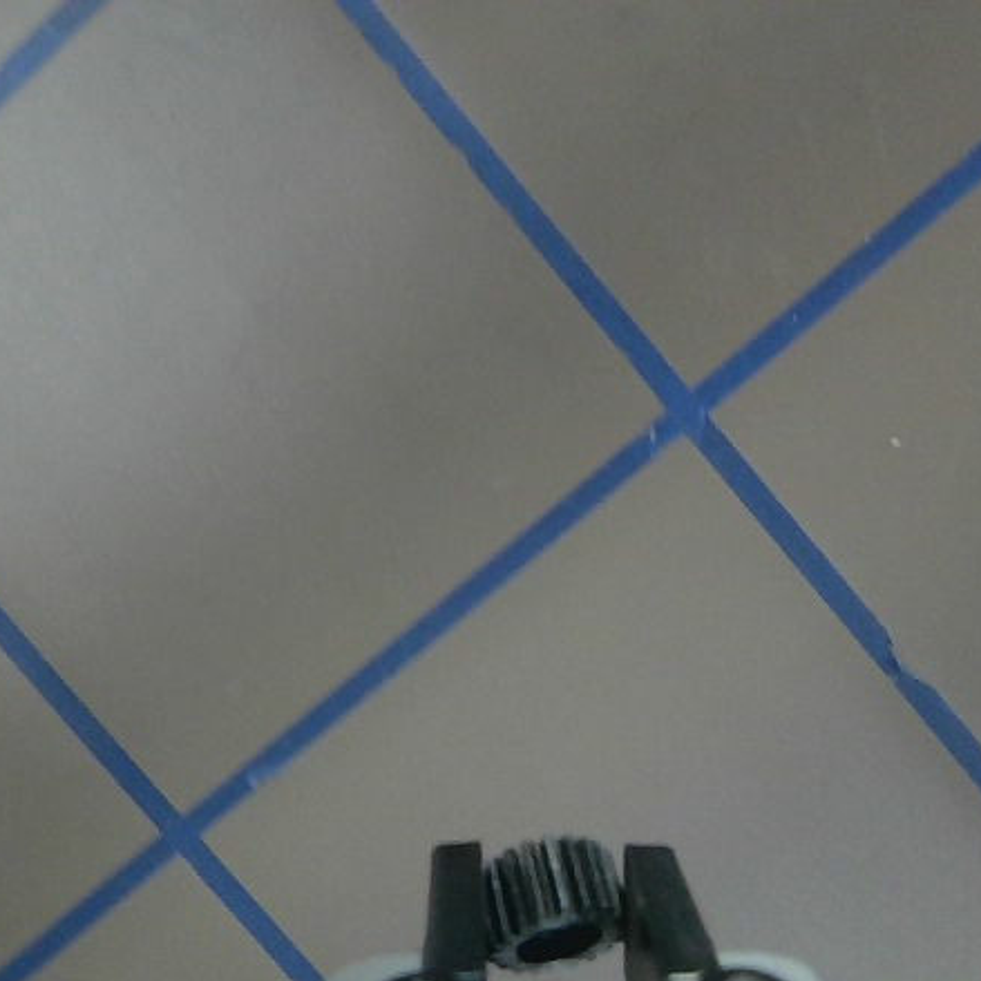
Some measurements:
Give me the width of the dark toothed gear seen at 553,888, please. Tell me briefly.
The dark toothed gear seen at 553,888: about 1.8cm.
